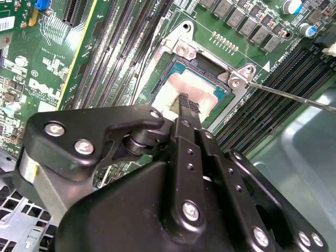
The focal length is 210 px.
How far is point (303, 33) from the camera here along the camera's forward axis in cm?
13.5

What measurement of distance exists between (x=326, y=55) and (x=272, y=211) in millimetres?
108

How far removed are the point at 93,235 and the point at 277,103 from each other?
0.165 metres

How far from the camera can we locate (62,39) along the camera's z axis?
0.476ft

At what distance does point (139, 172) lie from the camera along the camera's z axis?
77 millimetres

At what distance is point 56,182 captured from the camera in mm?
65

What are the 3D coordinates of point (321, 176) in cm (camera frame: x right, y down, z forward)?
(10.5, 3.5, 14.0)

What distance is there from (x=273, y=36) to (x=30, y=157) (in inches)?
5.87

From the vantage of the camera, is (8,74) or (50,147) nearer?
(50,147)

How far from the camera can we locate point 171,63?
150mm

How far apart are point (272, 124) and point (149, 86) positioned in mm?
110

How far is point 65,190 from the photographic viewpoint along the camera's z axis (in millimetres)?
64

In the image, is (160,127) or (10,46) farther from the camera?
(10,46)

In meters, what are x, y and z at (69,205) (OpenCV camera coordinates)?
(-0.029, 0.024, 0.060)

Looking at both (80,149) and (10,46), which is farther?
(10,46)

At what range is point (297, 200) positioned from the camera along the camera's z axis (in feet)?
0.478

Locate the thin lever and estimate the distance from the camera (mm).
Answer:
(294, 97), 114 mm

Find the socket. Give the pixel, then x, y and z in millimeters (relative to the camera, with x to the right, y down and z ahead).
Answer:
(178, 37), at (8, -59, 141)

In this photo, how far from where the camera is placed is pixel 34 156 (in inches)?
2.63
